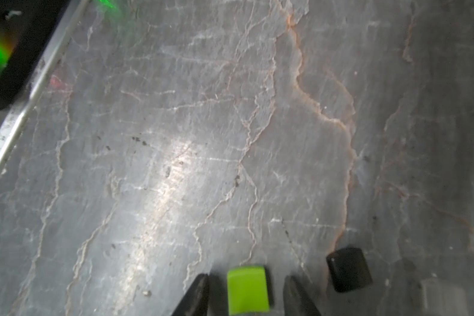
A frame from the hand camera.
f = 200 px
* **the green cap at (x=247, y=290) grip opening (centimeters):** 1.8
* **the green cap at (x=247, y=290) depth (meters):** 0.091
